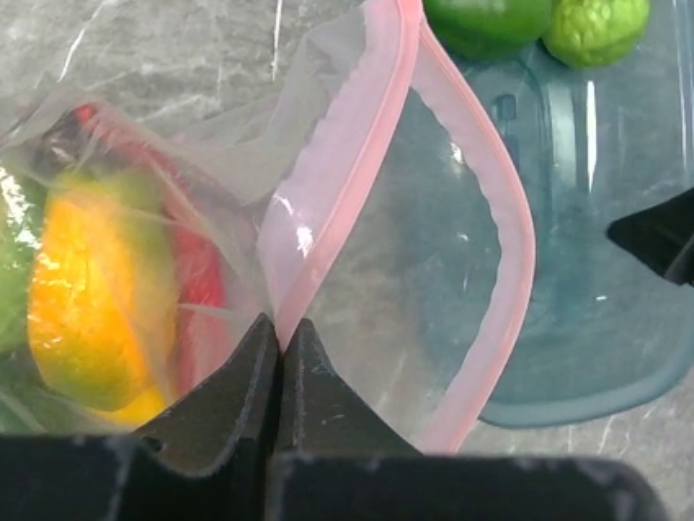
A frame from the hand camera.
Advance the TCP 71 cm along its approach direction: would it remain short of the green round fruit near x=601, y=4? no
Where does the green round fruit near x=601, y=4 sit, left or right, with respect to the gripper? right
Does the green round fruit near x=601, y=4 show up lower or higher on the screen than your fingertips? higher
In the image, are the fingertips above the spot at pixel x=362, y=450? yes
